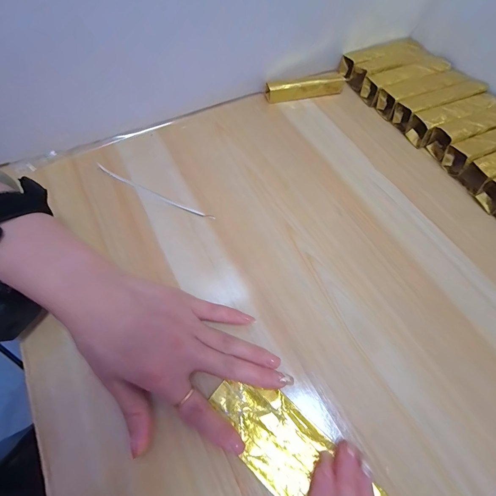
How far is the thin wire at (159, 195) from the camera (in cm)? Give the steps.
Opposite edges: (97, 165), (214, 219)
True size ≈ 13.7 cm
Apparent size = sqrt((214 - 97)^2 + (219 - 165)^2) = 129 px
Focal length ≈ 270 px
Depth = focal length * true size / apparent size = 270 * 13.7 / 129 = 28.7 cm
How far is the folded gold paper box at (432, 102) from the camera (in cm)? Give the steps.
Opposite edges: (392, 123), (478, 80)
True size ≈ 13.2 cm
Apparent size = sqrt((478 - 392)^2 + (123 - 80)^2) = 96 px
Depth = focal length * true size / apparent size = 270 * 13.2 / 96 = 37.1 cm
